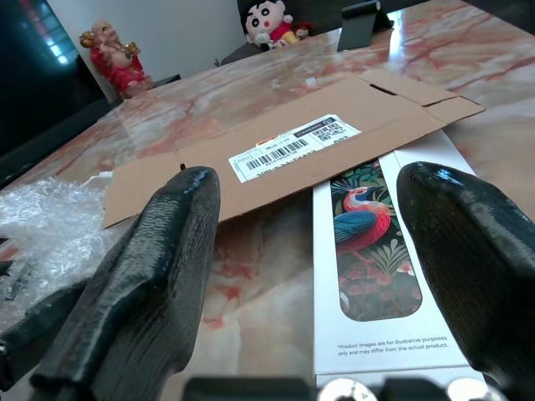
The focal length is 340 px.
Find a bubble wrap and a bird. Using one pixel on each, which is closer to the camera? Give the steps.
Bubble wrap: pixel (51, 217), depth: about 23.7 cm
Bird: pixel (364, 221), depth: about 19.3 cm
Compare the depths: 19.3 < 23.7
Closer: bird
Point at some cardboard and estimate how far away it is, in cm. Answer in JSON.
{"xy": [394, 109], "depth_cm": 26.2}
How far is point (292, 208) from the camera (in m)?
0.27
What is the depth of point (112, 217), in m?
0.23
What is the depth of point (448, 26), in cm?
53.1
